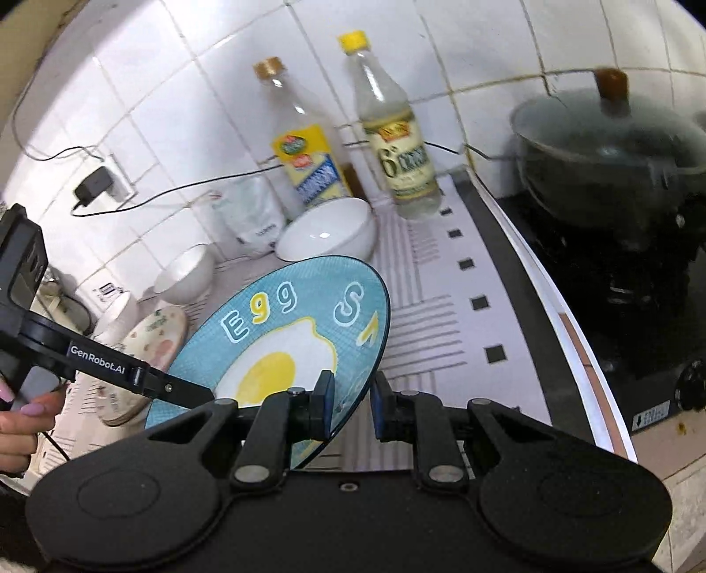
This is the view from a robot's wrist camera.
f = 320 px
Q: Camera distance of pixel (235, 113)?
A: 391 mm.
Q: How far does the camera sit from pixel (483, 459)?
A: 71 mm.
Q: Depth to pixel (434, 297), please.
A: 297 mm.
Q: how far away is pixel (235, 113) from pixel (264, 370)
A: 383 mm.
